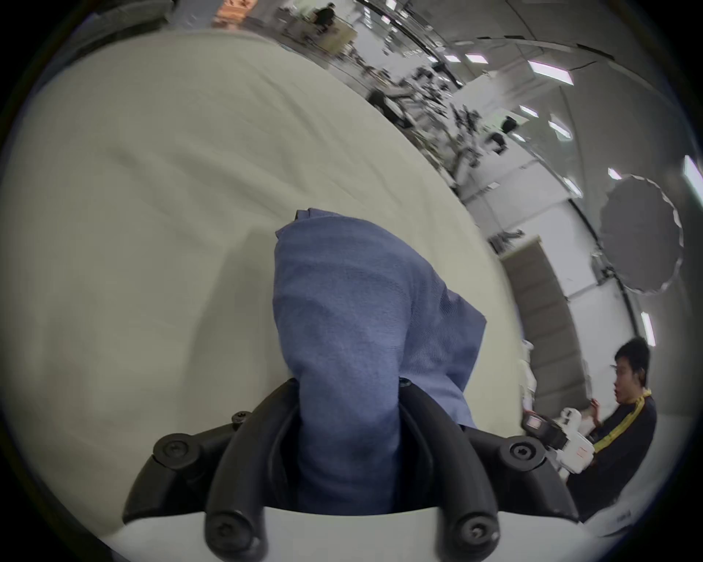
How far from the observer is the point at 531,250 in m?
1.014

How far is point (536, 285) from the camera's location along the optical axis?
0.959 meters

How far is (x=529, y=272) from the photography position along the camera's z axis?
1008 mm

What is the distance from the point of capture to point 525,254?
103.9 centimetres
